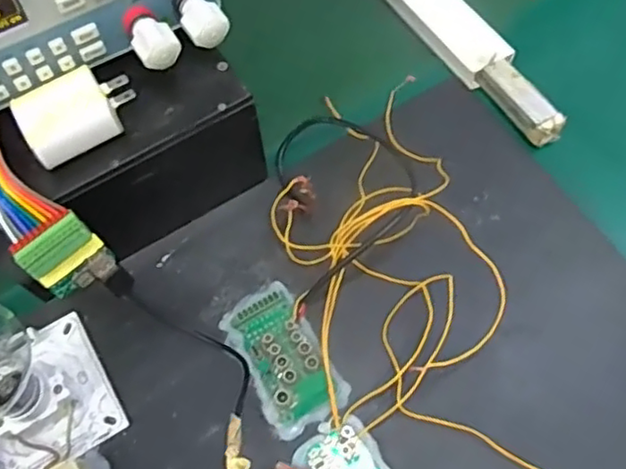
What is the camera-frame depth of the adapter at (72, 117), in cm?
36.0
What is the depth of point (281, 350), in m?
0.398
